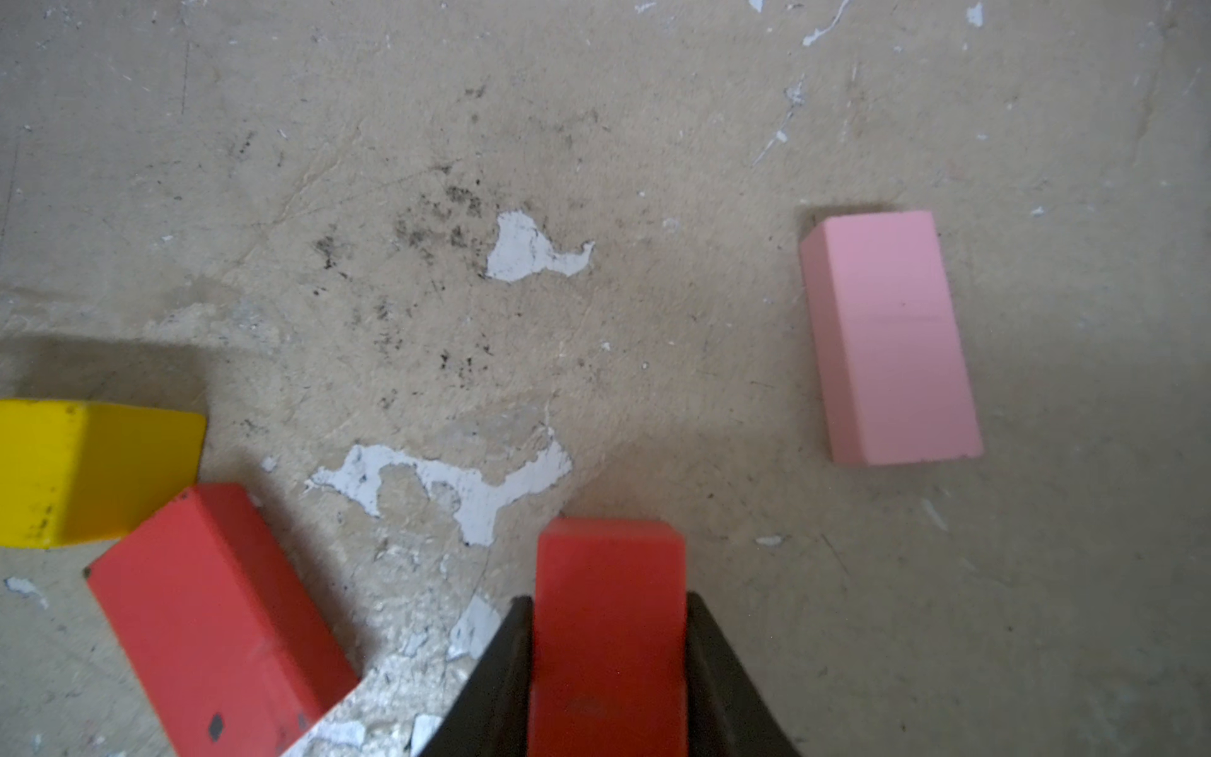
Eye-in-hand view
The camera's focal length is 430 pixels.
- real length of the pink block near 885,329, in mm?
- At full length, the pink block near 885,329 measures close to 60 millimetres.
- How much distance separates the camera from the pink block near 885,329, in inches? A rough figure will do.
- From the viewpoint of this photo, the pink block near 885,329 is 4 inches away.
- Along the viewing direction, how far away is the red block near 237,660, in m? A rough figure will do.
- From the viewpoint of this photo, the red block near 237,660 is 0.09 metres away.
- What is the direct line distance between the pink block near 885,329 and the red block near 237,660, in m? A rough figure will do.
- A string stretched from the pink block near 885,329 to the red block near 237,660 would measure 0.17 metres.
